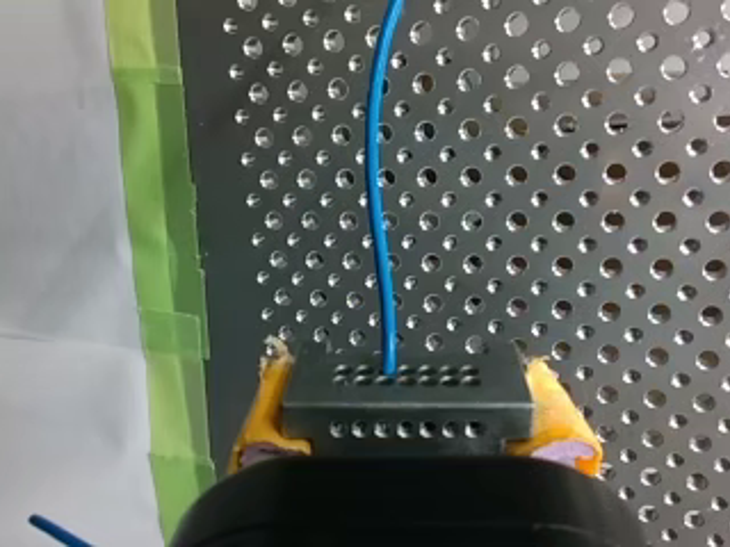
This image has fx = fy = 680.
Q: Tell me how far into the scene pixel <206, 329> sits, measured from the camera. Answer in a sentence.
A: Relative to the camera, pixel <206, 329> sits at a depth of 0.377 meters.
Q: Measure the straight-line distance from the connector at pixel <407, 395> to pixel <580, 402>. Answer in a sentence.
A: Measured in 3D, the distance from the connector at pixel <407, 395> to pixel <580, 402> is 0.231 meters.
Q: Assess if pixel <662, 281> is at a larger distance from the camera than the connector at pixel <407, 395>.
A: yes
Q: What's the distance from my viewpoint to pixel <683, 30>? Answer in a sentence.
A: By my estimate, pixel <683, 30> is 0.259 meters from the camera.
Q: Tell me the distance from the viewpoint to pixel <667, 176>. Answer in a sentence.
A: Pixel <667, 176> appears at a camera distance of 0.280 meters.
